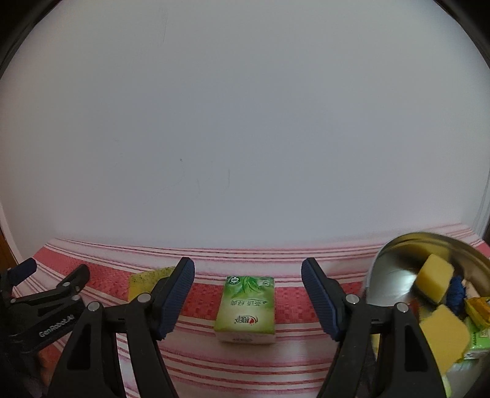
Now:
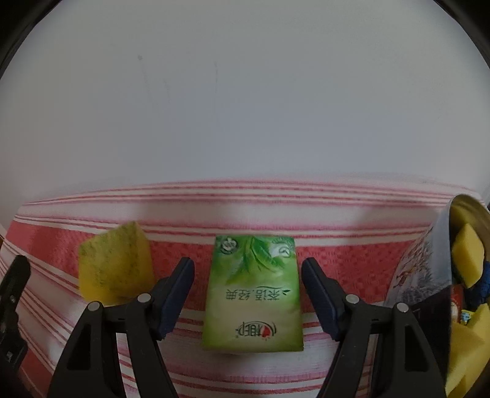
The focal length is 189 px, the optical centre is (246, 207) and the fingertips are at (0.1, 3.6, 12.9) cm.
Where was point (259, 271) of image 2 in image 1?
[250, 292]
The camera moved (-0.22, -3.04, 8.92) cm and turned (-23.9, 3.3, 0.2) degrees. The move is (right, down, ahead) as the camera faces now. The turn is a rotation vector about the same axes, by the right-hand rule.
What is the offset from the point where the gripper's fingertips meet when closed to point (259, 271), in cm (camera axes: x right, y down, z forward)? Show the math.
Match in image 1: (250, 292)
Lens distortion: too large to triangulate
Depth by eye ≈ 11.0 cm
Right of the camera ≈ 0.8 cm
Down from the camera ≈ 3.9 cm
From the fingertips = (right, down, depth) − fingertips = (0.8, 3.9, 11.0) − (0.1, 3.6, 12.9) = (0.7, 0.3, -1.9) cm
Between the fingers? yes
